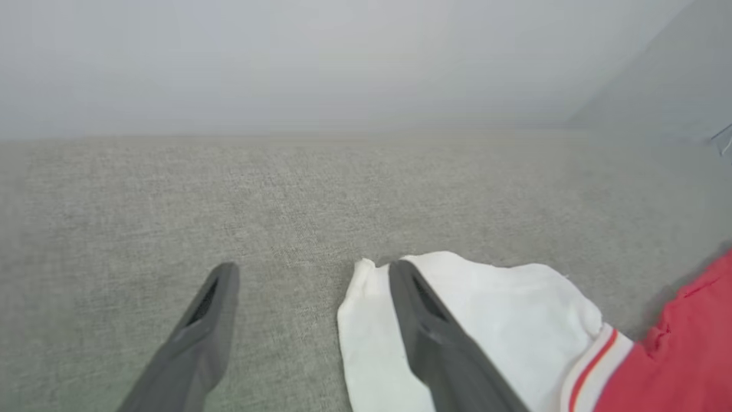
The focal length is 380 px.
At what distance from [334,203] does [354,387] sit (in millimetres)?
115

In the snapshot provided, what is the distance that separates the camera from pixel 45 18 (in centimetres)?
24.8

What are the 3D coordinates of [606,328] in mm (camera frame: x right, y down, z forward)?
(145, 74, 246)

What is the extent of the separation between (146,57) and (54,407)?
0.272m

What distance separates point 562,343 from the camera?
22.8 centimetres

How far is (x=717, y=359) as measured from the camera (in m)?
0.264

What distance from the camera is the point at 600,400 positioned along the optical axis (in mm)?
214

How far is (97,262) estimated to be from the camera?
17.4 cm

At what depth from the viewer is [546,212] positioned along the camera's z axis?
314mm

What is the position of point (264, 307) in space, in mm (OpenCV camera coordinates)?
(-51, 51, 186)

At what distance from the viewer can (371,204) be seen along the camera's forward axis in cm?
25.9

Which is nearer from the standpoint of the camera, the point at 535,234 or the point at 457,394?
the point at 457,394

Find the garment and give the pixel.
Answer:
(710, 379)

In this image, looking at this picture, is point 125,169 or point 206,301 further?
point 125,169

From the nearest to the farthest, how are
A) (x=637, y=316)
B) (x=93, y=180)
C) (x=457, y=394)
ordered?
(x=457, y=394) < (x=93, y=180) < (x=637, y=316)

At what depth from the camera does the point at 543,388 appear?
0.686ft

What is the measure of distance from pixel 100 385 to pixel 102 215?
92 millimetres

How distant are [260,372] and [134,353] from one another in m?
0.056
